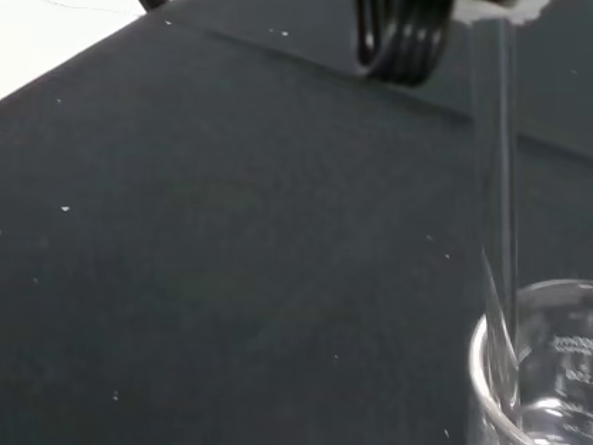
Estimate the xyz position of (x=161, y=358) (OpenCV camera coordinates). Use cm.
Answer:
(-5.8, 5.9, 37.9)

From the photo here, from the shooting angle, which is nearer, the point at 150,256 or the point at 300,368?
the point at 300,368

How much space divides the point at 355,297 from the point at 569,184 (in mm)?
135

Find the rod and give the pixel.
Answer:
[498, 216]

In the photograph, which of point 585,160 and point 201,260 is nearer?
point 201,260

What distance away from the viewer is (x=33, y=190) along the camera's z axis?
1.536 ft

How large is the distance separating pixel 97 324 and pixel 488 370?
0.203m

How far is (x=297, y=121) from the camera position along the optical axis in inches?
19.67

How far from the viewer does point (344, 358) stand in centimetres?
37.1

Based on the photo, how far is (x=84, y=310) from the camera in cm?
40.3

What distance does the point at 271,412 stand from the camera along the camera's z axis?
0.353 m

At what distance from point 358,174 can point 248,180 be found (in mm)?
58

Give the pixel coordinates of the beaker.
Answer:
(592, 444)

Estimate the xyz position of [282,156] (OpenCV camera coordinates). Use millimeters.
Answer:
(-7, -36, 477)

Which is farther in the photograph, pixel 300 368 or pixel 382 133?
pixel 382 133

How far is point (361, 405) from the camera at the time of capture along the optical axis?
353mm

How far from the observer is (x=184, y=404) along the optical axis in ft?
1.181

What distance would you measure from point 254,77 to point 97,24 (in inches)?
59.77

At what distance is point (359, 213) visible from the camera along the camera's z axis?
43.8cm
